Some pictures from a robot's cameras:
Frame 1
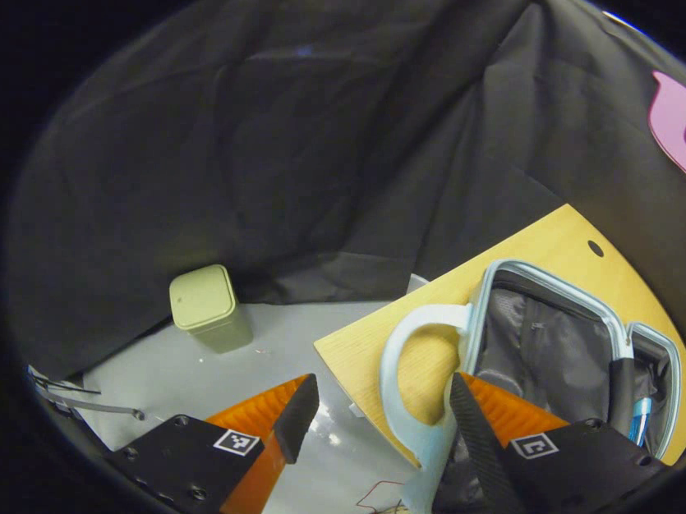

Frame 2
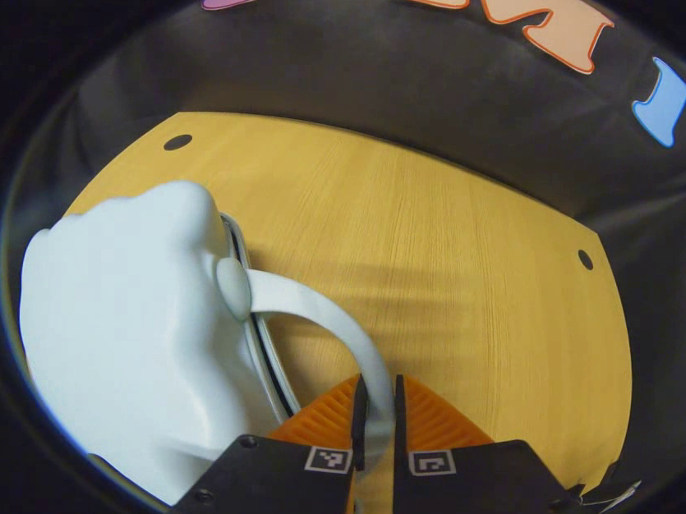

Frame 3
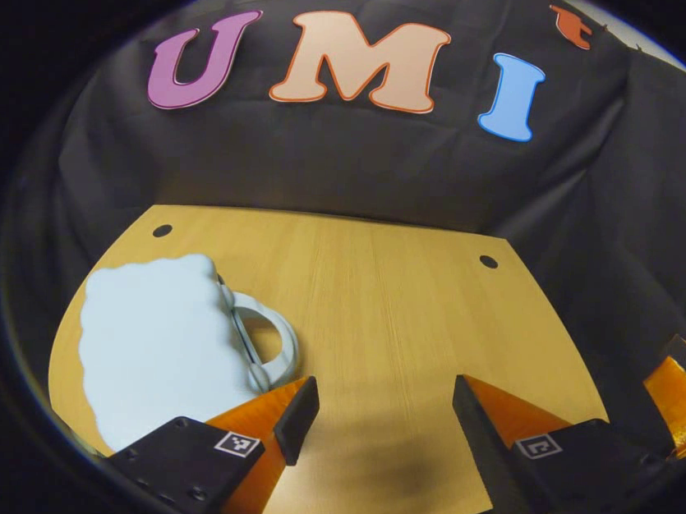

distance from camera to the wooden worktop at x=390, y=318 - 0.46 metres
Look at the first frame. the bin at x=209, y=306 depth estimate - 0.73 metres
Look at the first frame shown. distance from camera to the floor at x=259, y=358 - 0.91 metres
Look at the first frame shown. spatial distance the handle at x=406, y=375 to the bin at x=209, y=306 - 0.70 metres
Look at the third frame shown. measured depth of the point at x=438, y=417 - 0.30 metres
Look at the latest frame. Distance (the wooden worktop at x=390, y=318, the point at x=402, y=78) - 0.58 metres
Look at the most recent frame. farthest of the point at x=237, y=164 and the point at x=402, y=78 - the point at x=237, y=164
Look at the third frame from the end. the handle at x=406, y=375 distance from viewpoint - 0.21 metres
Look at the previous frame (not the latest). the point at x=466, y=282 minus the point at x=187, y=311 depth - 0.21 metres
